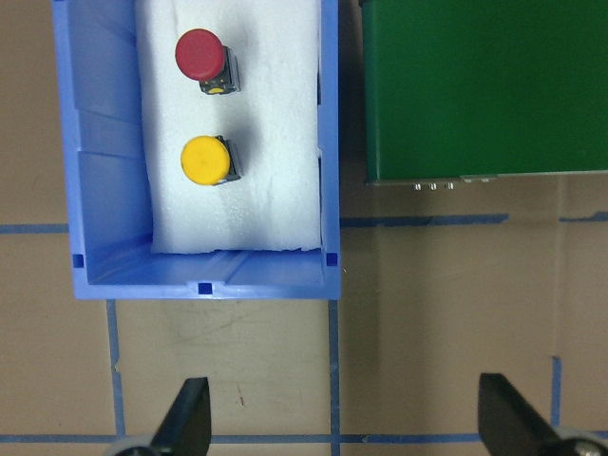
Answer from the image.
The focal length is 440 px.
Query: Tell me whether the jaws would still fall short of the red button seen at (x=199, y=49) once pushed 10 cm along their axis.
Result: Yep.
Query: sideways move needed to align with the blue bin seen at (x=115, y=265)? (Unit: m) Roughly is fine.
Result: left 0.18
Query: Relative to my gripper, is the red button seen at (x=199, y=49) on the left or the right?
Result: left
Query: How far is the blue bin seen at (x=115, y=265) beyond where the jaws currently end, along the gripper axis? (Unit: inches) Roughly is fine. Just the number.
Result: 8
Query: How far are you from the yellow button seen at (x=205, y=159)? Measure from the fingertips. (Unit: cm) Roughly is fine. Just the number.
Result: 24
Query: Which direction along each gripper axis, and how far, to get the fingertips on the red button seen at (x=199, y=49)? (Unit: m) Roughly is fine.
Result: left 0.10, up 0.17 and forward 0.20
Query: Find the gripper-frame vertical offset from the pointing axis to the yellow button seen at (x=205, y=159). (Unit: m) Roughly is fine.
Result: up 0.09
